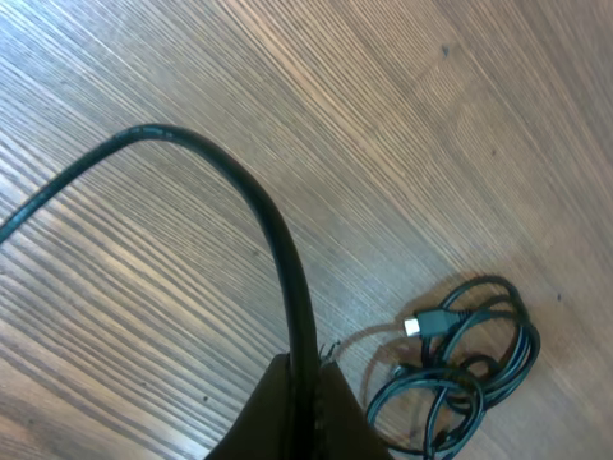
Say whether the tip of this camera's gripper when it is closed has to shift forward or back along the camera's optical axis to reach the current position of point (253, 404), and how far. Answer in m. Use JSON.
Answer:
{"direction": "back", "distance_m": 0.025}

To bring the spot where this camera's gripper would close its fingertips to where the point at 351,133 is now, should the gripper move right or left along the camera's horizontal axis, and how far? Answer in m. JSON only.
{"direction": "right", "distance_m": 0.029}

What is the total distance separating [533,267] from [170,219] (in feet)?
0.95

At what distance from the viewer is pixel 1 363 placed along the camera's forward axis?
0.777 ft

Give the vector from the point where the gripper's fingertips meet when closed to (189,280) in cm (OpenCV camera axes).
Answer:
(-7.2, -0.3, 16.2)

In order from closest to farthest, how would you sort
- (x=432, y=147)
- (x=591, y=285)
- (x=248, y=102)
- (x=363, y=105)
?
(x=248, y=102) < (x=363, y=105) < (x=432, y=147) < (x=591, y=285)

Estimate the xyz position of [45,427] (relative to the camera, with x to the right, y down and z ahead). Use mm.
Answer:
(-163, 123, 255)

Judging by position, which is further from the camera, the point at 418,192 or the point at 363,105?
the point at 418,192

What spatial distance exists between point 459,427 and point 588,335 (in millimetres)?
160

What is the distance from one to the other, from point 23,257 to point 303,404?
214 mm

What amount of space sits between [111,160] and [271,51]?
0.11 metres

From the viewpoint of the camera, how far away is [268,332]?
284 mm

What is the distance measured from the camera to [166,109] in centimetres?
22.7

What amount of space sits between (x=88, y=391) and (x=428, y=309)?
23.9 centimetres

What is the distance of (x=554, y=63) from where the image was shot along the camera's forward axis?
0.966 ft

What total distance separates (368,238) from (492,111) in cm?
12.5

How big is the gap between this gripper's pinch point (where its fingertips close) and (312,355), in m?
0.01

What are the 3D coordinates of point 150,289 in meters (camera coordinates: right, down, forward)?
(-0.095, 0.036, 0.251)

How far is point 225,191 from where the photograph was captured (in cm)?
24.8

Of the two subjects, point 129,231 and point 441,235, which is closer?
point 129,231

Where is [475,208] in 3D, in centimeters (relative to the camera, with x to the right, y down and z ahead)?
(12.6, -1.6, 30.8)

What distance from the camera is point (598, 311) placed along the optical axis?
384mm

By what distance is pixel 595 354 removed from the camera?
402 mm

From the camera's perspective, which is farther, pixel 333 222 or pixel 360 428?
pixel 333 222

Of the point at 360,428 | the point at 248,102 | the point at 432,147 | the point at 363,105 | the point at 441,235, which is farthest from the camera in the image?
the point at 441,235

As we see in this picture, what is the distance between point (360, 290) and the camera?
0.30 meters

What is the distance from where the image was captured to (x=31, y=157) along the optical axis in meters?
0.21
